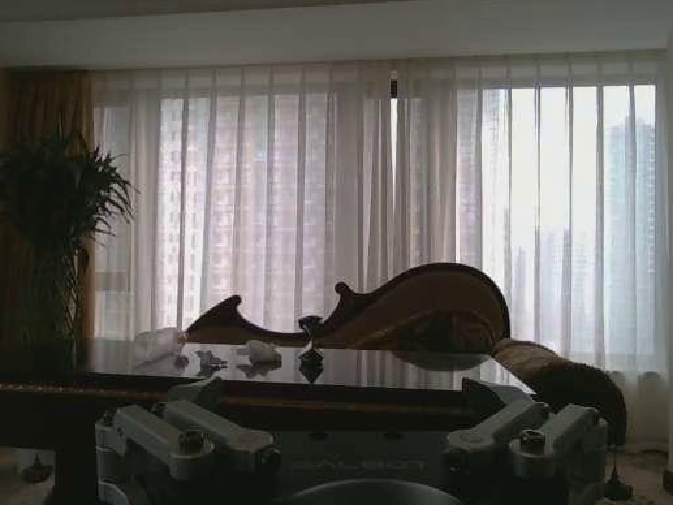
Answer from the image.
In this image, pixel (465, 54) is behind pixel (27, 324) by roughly 0.46 m.
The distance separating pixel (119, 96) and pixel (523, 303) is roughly 2.90 m.
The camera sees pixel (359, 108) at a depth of 3.19 m.
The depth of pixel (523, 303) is 3.04 m.
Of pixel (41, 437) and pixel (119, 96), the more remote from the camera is pixel (119, 96).
